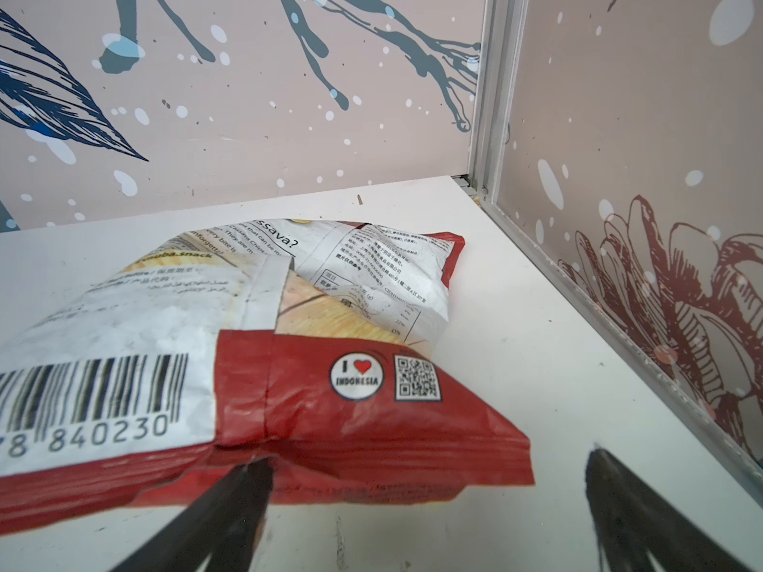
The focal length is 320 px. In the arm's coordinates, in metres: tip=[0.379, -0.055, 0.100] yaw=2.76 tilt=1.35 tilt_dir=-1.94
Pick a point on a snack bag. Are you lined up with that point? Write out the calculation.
Snack bag: at (320, 398)
Spot straight below the gripper: (434, 558)
Error right in the image ≈ -0.038 m
Error up in the image ≈ 0.020 m
Image right, in the arm's axes = (cos(yaw), sin(yaw)) = (cos(2.76), sin(2.76)) = (-0.928, 0.372)
Image up, in the arm's axes = (-sin(yaw), cos(yaw)) = (-0.372, -0.928)
Move = error right × image right + error up × image up = -0.038 × (-0.928, 0.372) + 0.020 × (-0.372, -0.928) = (0.028, -0.033) m
Target = tip + move = (0.379, -0.055) + (0.028, -0.033) = (0.407, -0.088) m
Distance to move = √(0.028² + (-0.033)²) = 0.043 m
Lined up (within 0.02 m)? 0.043 ≥ 0.02, so no
